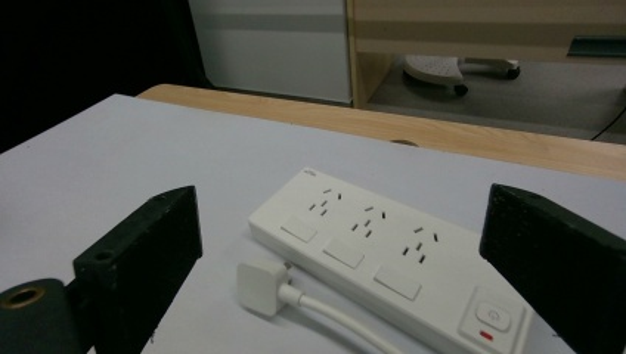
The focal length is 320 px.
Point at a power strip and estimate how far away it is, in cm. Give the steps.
Pixel: (391, 258)
Opposite edges: (281, 190), (526, 332)
Apparent size = √((526 − 281)² + (332 − 190)²) = 283 px
Real size ≈ 20.9 cm
Depth = focal length × real size / apparent size = 320 × 20.9 / 283 = 23.6 cm
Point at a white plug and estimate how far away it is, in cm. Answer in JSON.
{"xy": [262, 288], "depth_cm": 22.6}
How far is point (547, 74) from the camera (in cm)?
175.9
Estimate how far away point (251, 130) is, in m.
0.447
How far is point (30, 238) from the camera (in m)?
0.334
